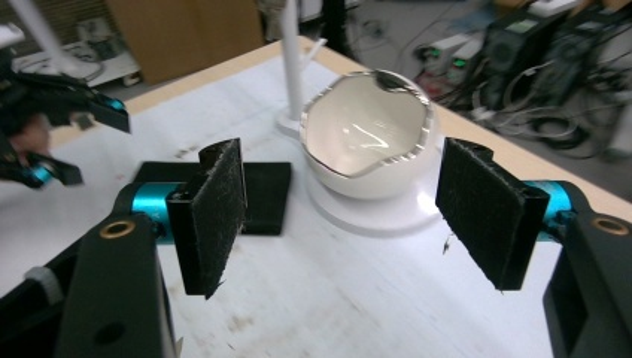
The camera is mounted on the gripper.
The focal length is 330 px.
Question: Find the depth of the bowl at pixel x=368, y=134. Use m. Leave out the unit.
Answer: 0.369

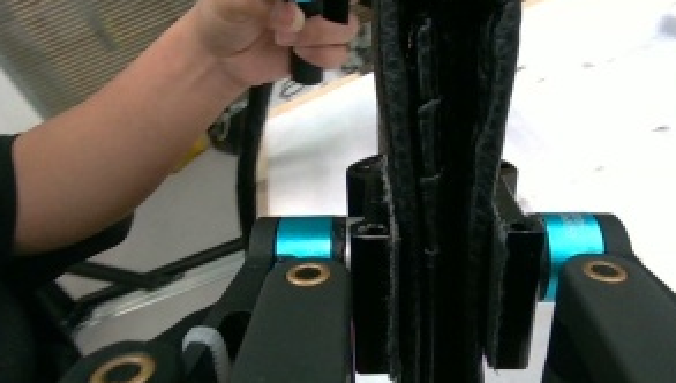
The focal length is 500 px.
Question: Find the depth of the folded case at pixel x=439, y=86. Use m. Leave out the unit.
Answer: 0.084

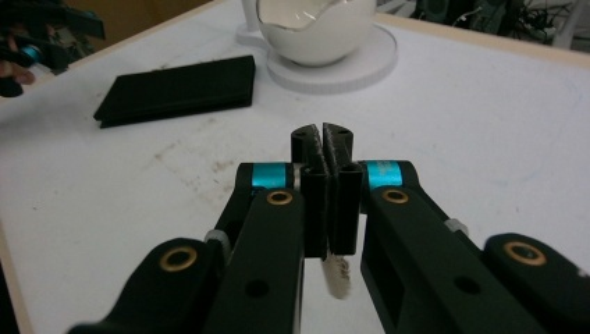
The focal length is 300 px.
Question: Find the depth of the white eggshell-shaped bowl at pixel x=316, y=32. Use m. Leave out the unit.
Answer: 0.303

